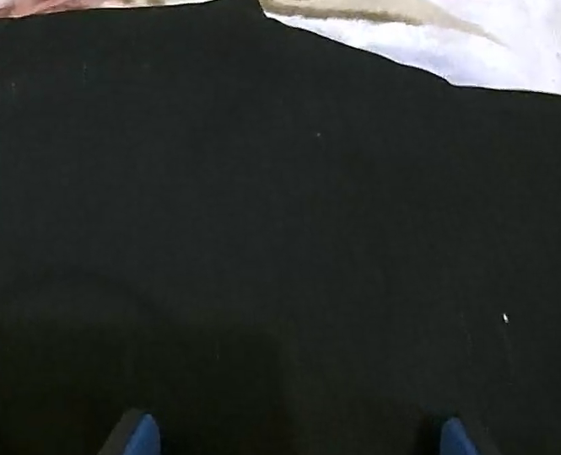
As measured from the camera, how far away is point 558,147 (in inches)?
6.56

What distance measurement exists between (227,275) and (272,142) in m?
0.059

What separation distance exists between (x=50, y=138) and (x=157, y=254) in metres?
0.077

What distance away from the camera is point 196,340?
0.131 m

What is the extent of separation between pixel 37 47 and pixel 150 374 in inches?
7.64

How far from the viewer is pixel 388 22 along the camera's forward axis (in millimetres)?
267

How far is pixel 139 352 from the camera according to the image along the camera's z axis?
0.129 metres

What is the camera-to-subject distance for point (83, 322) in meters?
0.135

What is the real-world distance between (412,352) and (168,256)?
0.239 feet

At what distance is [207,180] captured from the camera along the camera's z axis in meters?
0.167

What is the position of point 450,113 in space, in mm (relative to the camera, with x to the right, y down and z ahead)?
(65, -45, 190)

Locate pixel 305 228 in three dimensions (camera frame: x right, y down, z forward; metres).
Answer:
(0.007, 0.000, 0.152)

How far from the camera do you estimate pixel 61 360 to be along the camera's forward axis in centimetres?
12.8

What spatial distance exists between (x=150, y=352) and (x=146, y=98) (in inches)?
4.47

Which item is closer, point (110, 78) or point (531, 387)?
point (531, 387)

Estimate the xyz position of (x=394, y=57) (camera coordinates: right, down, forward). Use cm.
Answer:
(5.6, -8.6, 24.6)

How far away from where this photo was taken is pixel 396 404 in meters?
0.118

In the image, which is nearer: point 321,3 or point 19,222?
point 19,222

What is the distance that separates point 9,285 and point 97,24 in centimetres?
16.3

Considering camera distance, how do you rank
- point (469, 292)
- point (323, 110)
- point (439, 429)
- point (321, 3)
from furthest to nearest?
point (321, 3) > point (323, 110) > point (469, 292) > point (439, 429)

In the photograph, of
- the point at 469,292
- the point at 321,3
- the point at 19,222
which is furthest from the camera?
the point at 321,3

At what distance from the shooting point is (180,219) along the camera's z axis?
0.155 m

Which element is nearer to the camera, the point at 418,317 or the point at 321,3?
the point at 418,317
